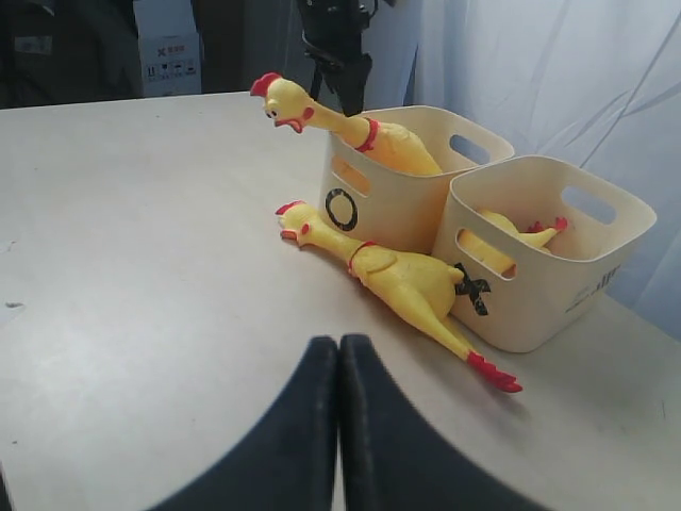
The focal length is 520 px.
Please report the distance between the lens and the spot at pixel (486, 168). It's roughly 64.9 cm from the lens.
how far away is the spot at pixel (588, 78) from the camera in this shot Depth: 81.0 cm.
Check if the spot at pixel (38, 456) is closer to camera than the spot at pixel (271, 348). Yes.
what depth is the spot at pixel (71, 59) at Roughly 179.0 cm.
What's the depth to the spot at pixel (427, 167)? The camera is 65.2 cm from the spot at pixel (427, 167).
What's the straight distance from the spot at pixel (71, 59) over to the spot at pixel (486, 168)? Estimated: 165.5 cm.
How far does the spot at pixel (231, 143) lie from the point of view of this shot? 90.1 cm, roughly.
